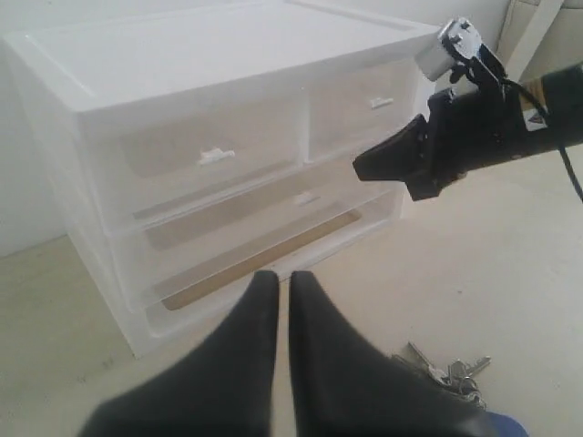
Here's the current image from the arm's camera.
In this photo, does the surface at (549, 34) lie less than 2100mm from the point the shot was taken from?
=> Yes
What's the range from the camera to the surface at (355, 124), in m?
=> 0.419m
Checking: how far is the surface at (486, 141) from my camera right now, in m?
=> 0.337m
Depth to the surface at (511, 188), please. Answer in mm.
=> 625mm
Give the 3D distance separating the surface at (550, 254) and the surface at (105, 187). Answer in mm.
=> 466mm
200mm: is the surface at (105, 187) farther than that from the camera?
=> Yes
